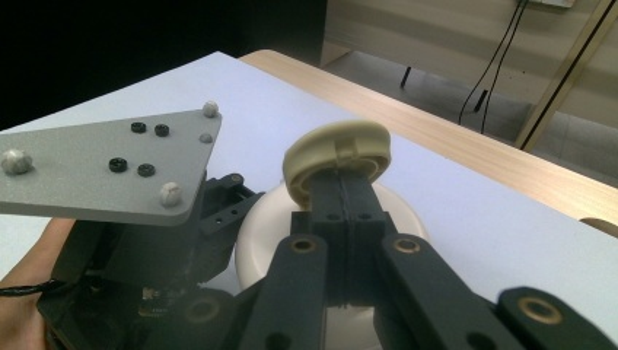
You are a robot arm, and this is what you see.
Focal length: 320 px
is the pale yellow knob at (338, 156) further away than 4.7 cm from cam Yes
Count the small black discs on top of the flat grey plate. Four
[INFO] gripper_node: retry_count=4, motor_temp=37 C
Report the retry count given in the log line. The retry count is 4.
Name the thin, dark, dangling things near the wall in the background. Black cables
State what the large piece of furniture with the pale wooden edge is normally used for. It is a table, normally used for working at or putting things on.
